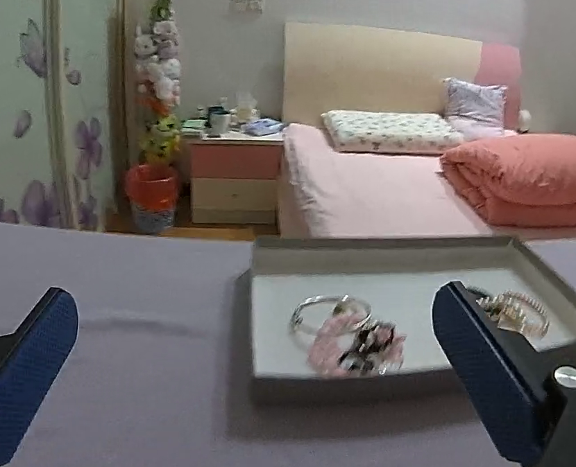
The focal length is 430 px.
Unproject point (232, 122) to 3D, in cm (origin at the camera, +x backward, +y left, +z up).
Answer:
(-212.9, 28.1, 56.4)

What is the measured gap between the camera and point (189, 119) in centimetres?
226.4

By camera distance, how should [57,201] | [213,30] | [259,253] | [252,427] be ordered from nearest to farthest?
[252,427] → [259,253] → [57,201] → [213,30]

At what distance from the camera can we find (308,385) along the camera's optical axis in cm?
28.2

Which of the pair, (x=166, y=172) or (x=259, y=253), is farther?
(x=166, y=172)

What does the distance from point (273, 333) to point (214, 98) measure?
208.1 centimetres

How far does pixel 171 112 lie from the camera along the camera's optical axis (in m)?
2.10

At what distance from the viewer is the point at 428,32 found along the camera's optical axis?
2.16 meters

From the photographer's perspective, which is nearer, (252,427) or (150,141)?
(252,427)

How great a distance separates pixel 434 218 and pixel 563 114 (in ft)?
6.43

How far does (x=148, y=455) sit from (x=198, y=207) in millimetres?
1965

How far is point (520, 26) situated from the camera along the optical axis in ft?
7.17

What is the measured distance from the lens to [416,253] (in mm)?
481

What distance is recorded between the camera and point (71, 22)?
1.37 metres

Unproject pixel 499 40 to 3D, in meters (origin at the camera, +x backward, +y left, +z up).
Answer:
(-2.216, -1.337, 1.129)

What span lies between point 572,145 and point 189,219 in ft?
6.00

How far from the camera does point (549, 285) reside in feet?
1.35

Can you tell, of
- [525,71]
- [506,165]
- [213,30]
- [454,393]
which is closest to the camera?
[454,393]

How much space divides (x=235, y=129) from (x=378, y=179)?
836mm

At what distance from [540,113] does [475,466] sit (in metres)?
2.85

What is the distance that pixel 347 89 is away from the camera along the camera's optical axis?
221.1cm

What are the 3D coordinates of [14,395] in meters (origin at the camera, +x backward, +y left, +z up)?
(-0.072, 0.055, -0.037)

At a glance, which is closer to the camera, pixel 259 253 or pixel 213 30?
pixel 259 253
